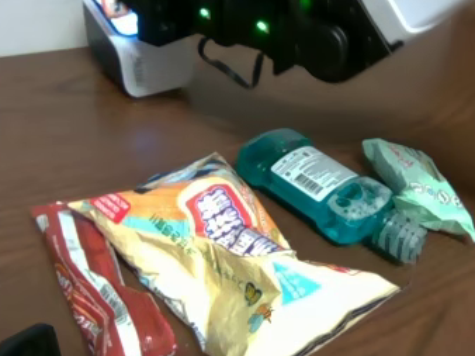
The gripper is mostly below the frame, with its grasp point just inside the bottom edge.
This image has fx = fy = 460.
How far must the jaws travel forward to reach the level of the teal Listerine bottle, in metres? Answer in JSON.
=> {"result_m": 0.256}
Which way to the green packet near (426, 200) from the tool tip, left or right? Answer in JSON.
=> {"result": "right"}
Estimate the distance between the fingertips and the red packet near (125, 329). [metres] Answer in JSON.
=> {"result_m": 0.187}
